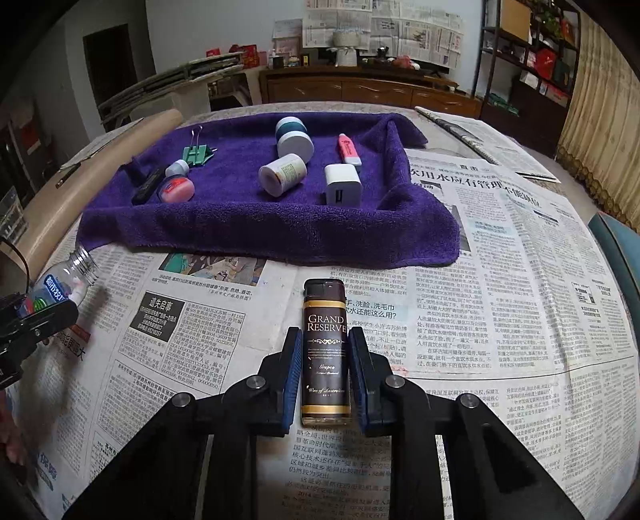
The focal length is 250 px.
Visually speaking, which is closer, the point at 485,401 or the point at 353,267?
the point at 485,401

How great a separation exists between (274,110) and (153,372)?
485 millimetres

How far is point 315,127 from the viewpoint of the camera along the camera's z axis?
0.898 ft

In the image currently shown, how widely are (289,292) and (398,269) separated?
0.07 metres

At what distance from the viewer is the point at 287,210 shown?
0.454ft

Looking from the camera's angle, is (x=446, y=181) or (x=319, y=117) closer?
(x=446, y=181)

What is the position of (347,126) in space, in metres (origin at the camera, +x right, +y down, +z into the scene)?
(0.027, -0.183, 0.267)

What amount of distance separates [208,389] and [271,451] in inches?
1.86

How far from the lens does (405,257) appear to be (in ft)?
0.51

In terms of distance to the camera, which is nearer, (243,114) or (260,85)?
(243,114)

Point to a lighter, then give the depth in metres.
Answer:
(325,353), 0.113 metres

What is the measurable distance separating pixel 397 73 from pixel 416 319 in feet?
6.73

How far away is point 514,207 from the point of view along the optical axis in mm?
198

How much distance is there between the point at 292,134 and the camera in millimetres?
209

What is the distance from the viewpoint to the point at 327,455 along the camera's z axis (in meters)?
0.09

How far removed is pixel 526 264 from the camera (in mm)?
156

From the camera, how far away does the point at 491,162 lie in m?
0.27

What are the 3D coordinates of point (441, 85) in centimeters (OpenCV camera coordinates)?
(95.0, -153.1, 139.7)
